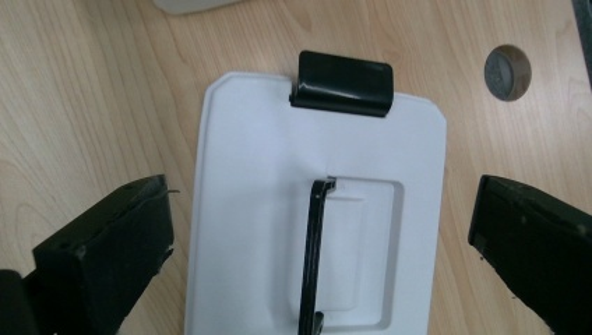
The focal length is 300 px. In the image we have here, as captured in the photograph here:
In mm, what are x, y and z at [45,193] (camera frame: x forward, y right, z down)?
(198, -164, 17)

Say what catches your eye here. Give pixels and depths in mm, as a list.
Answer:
- small grey round disc (507, 73): 266 mm
- lid (257, 210): 199 mm
- black clasp (345, 84): 195 mm

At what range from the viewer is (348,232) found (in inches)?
8.58

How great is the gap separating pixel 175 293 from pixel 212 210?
76 millimetres

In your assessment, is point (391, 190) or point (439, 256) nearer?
point (391, 190)

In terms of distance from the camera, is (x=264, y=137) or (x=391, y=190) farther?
(x=391, y=190)

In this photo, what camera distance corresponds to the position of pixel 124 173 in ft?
0.679

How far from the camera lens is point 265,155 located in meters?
0.198

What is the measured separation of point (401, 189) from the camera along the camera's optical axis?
0.221 metres

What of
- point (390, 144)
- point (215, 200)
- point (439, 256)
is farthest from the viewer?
point (439, 256)

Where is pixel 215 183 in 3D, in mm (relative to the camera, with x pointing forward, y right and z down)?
(193, -51, 10)

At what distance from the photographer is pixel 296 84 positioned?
0.193 m

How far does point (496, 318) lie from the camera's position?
0.275m

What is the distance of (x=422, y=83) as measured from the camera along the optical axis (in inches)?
9.80

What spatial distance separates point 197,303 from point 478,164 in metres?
0.249

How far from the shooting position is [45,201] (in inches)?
7.80

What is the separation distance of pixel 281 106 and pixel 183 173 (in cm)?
8.4

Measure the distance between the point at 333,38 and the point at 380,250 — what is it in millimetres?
165
